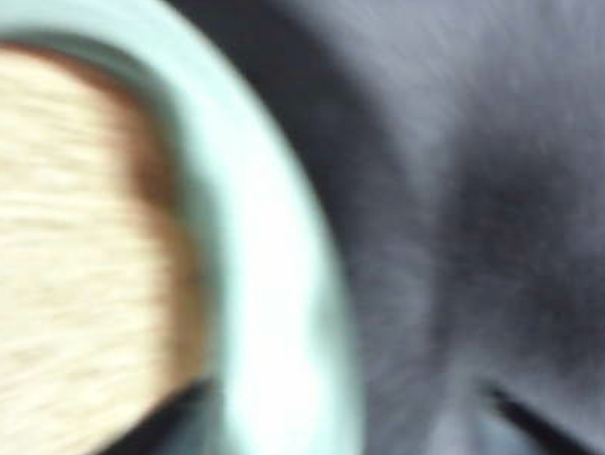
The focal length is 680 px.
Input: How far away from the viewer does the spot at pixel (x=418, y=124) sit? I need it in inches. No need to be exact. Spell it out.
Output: Six inches.
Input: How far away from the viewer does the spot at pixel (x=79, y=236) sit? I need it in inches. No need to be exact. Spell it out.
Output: Seven inches.
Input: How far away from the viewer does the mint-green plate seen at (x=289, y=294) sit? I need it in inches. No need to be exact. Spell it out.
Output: Six inches.
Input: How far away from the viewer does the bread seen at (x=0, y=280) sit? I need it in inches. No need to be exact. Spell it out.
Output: Seven inches.
